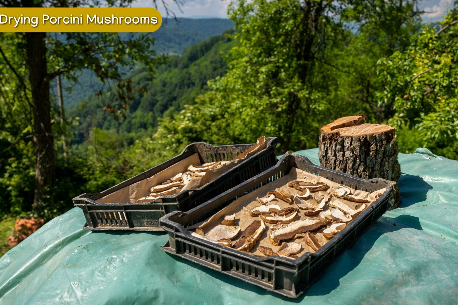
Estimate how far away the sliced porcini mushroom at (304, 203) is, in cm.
258.8
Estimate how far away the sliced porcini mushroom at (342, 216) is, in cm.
233.0
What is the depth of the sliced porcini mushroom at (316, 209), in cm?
247.9
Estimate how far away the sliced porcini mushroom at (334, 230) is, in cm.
217.0
